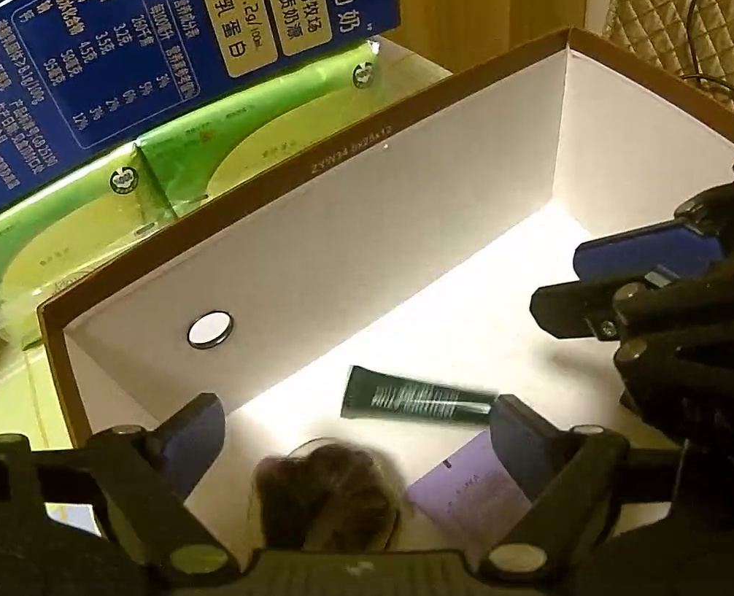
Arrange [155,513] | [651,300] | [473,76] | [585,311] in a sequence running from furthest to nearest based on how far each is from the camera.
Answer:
1. [473,76]
2. [585,311]
3. [651,300]
4. [155,513]

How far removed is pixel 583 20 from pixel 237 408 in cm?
79.6

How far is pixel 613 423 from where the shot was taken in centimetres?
22.6

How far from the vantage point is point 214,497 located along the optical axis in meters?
0.226

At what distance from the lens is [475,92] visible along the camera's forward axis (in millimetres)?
205

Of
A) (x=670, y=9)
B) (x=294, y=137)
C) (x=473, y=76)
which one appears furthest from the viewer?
(x=670, y=9)

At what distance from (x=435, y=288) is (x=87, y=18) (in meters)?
0.210

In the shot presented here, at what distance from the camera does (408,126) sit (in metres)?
0.197

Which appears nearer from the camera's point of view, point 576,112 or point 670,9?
point 576,112

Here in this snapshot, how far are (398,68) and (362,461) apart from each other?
1.046 feet

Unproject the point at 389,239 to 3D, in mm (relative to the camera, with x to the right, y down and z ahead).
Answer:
(10, -25, 235)

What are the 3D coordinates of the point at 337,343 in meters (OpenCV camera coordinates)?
(-0.014, 0.022, 0.264)

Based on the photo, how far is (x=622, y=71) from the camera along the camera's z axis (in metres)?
0.204

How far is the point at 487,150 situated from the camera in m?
0.234

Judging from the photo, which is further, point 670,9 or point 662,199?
point 670,9

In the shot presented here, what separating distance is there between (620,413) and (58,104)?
290 millimetres

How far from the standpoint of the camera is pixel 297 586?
0.190 feet

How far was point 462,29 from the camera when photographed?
0.597 metres

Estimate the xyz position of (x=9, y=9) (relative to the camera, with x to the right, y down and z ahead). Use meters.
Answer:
(-0.143, -0.114, 0.160)

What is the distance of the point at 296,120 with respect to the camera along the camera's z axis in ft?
0.859

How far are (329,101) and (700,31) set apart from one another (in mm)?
555

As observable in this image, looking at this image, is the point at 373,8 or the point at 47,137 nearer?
the point at 47,137

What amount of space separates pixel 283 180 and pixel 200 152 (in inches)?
3.69
